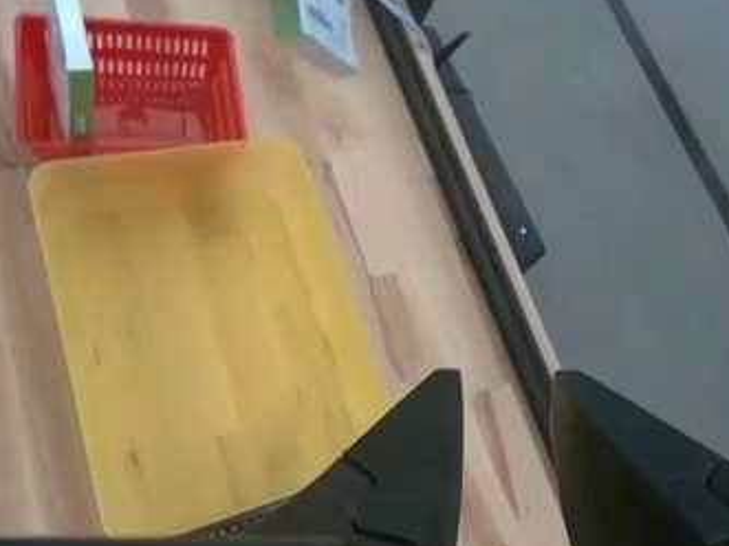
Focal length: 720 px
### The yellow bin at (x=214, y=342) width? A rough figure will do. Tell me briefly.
Close to 204 mm.

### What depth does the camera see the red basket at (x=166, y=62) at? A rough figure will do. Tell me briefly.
Close to 576 mm.

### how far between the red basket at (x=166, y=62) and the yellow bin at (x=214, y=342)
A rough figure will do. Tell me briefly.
About 234 mm apart.

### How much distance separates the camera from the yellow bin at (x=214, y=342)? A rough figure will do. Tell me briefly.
Roughly 523 mm from the viewpoint.

